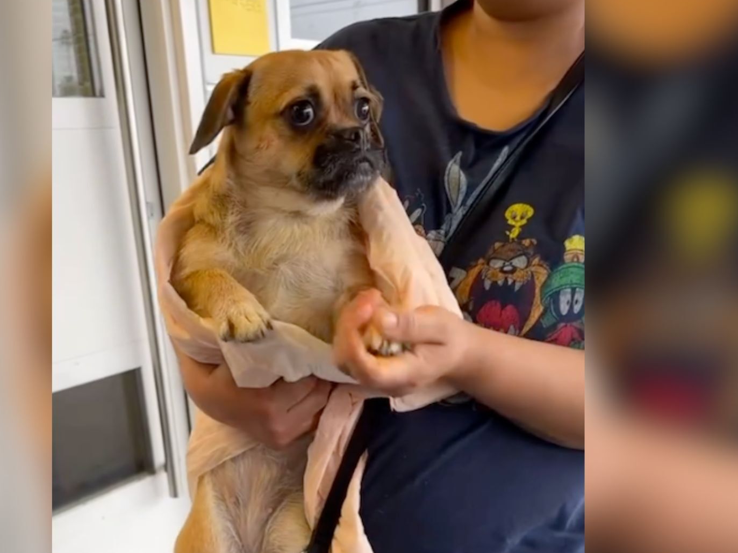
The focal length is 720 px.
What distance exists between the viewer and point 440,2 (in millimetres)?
2234

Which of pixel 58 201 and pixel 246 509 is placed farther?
pixel 58 201

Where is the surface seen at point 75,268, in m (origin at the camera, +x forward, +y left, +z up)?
(1.60, 0.67, 0.02)

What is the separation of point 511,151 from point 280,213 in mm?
330

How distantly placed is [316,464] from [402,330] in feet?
0.95

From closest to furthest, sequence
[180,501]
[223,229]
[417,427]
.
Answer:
[417,427] < [223,229] < [180,501]

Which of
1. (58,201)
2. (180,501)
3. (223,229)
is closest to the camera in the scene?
(223,229)

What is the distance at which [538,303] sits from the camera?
30.2 inches

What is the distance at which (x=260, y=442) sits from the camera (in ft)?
2.96

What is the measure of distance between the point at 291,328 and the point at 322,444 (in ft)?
0.49

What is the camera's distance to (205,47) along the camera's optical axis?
1564 mm

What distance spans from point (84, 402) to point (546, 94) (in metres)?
1.34

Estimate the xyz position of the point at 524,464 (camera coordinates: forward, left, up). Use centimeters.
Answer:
(76, -16, -20)

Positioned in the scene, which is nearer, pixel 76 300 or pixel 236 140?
pixel 236 140

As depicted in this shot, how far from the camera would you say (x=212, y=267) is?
3.00 ft

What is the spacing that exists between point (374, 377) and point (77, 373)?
4.23 ft

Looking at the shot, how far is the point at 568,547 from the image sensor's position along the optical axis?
75cm

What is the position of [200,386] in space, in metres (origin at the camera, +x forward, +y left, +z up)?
(0.88, 0.21, -0.14)

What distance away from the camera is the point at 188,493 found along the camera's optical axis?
6.05 feet

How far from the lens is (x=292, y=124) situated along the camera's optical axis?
942 millimetres

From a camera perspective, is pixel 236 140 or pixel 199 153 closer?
pixel 236 140

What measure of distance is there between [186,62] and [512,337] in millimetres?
1121

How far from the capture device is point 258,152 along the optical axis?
3.20 ft
